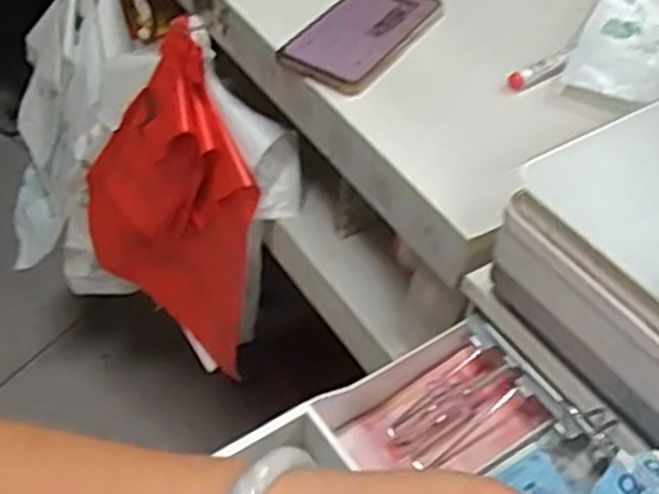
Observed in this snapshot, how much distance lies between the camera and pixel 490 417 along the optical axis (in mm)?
537

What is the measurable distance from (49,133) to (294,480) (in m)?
0.871

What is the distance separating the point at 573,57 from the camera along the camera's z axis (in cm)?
65.3

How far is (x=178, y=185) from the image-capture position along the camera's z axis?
85.3cm

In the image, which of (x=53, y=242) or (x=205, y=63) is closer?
(x=205, y=63)

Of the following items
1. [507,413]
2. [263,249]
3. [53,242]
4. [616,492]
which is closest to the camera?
[616,492]

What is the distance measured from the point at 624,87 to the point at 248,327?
17.78 inches

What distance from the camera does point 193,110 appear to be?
75.2 centimetres

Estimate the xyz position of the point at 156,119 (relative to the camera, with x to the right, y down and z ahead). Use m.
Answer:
(-0.174, -0.128, 0.818)

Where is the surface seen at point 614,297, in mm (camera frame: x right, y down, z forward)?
(150, 27, 433)

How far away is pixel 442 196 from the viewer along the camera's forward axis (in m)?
0.556

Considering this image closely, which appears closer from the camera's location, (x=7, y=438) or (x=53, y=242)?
(x=7, y=438)

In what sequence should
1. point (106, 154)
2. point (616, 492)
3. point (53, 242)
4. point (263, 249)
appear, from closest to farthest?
point (616, 492) < point (263, 249) < point (106, 154) < point (53, 242)

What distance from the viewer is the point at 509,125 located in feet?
2.016

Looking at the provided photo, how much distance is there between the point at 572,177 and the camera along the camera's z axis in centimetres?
48.1

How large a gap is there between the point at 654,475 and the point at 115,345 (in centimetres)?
120.3

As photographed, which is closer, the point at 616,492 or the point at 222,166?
the point at 616,492

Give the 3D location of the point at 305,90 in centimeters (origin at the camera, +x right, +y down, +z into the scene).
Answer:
(-1.9, -12.5, 64.8)

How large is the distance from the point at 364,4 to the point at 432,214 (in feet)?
0.775

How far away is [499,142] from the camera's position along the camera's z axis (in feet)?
1.962

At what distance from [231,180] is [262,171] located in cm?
3.0

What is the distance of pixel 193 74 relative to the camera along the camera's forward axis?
749 mm

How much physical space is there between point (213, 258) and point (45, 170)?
367mm
